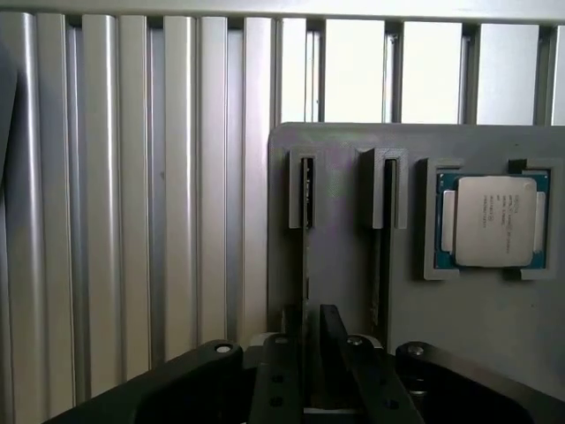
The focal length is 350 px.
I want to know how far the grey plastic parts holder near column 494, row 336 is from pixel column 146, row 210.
Roughly 191 mm.
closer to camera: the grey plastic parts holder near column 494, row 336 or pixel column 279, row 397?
Pixel column 279, row 397.
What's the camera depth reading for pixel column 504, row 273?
Roughly 176 mm.
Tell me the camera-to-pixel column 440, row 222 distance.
Roughly 161 mm.
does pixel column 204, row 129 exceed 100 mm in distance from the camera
Yep.
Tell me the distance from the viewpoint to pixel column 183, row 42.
Roughly 175 mm.
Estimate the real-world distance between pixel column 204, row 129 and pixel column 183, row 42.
Roughly 45 mm.
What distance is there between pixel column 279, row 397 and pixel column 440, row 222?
Roughly 118 mm.
